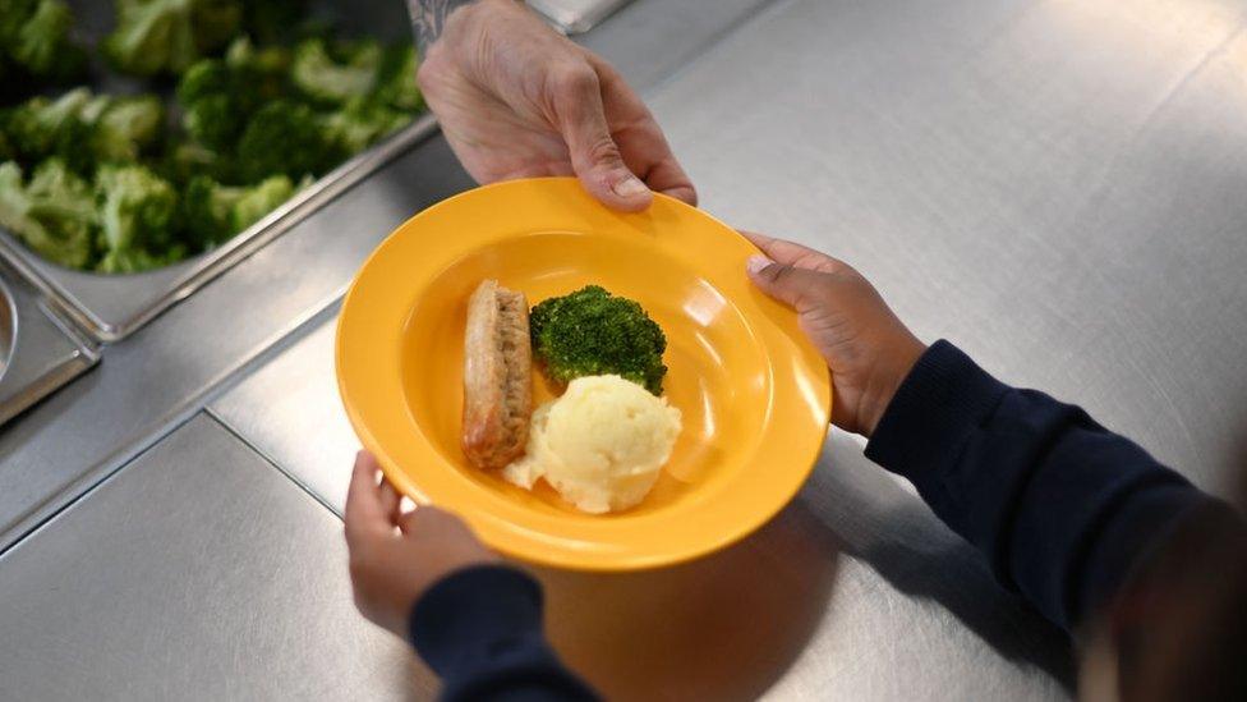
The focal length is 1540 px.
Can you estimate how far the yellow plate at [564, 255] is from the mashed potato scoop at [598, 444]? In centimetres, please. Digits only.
13

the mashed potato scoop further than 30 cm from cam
Yes.

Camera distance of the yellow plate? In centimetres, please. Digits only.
76

